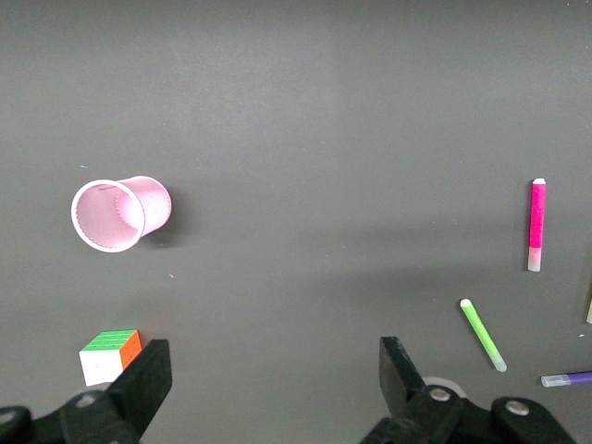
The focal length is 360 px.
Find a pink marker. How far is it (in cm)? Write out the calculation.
Location: (539, 185)
Endpoints: (534, 271), (539, 179)
Apparent size = sqrt((539 - 534)**2 + (271 - 179)**2) = 92 px
Real size ~ 13.3 cm
Depth = focal length * real size / apparent size = 360 * 13.3 / 92 = 52.0 cm
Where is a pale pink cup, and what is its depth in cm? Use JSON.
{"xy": [114, 213], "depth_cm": 50.1}
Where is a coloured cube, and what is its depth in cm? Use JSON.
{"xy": [112, 351], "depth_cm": 51.4}
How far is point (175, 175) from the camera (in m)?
0.516
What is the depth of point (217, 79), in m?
0.487
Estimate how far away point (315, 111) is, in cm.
48.9
